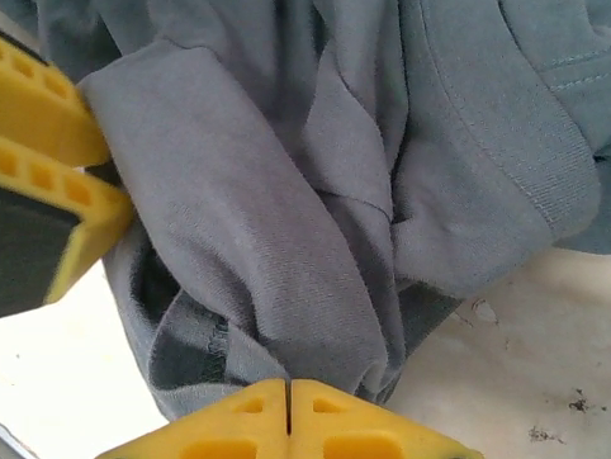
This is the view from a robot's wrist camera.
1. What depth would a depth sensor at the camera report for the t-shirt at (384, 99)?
approximately 17.4 centimeters
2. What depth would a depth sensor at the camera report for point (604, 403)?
approximately 16.9 centimeters
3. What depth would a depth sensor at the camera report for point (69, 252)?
approximately 13.3 centimeters
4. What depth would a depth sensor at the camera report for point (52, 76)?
approximately 16.9 centimeters
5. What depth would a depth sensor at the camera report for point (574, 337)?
approximately 17.6 centimeters
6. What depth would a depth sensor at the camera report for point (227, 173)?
approximately 13.0 centimeters
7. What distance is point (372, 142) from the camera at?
approximately 15.1 centimeters
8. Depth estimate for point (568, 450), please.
approximately 16.8 centimeters
